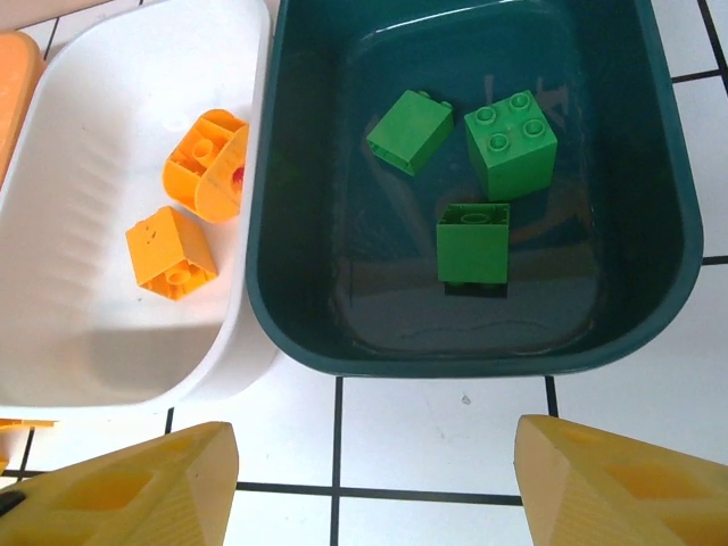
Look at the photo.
**Question:** In a right-to-left scan of the image, is the white tray at 102,330 met after or before the midpoint?
**Answer:** After.

**Question:** Would a small pan to the left move the white tray at 102,330 closer to the edge of the picture?
**Answer:** No.

